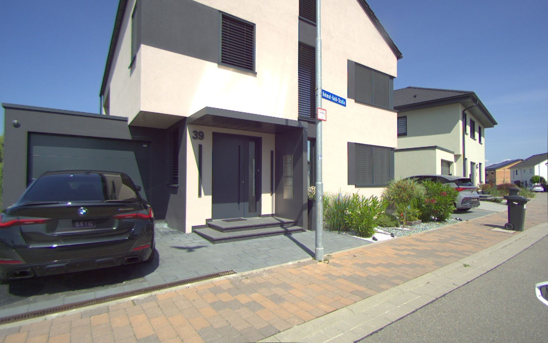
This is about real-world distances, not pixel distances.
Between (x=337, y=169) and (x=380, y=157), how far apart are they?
8.92 feet

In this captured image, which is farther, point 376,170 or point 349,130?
point 376,170

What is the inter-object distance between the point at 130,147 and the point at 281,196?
4511mm

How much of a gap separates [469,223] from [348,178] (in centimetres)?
382

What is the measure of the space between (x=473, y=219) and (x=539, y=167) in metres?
82.9

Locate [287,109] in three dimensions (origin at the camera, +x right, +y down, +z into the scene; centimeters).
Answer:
(34, -187, 852)

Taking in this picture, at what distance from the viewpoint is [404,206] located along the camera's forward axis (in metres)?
8.90

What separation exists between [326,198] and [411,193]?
3199mm

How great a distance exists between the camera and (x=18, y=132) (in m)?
6.47

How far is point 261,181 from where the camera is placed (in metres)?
7.97

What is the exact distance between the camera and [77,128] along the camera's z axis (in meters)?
7.13

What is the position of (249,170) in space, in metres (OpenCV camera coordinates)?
(-0.86, -0.11, 9.12)

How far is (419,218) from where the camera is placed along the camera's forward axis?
366 inches

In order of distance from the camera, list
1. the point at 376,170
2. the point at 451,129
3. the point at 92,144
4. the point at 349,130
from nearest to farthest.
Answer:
1. the point at 92,144
2. the point at 349,130
3. the point at 376,170
4. the point at 451,129

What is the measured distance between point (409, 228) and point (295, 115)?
14.8ft

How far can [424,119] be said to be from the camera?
1814cm

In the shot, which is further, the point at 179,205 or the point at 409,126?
the point at 409,126

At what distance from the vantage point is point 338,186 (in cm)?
976

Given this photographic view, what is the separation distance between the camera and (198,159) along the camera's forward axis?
6.88 m

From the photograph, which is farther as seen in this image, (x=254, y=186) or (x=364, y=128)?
(x=364, y=128)

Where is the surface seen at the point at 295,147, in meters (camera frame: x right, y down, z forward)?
(0.50, -0.64, 7.32)

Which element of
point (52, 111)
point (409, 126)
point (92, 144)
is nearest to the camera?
point (52, 111)

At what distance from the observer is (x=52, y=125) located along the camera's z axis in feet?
22.5
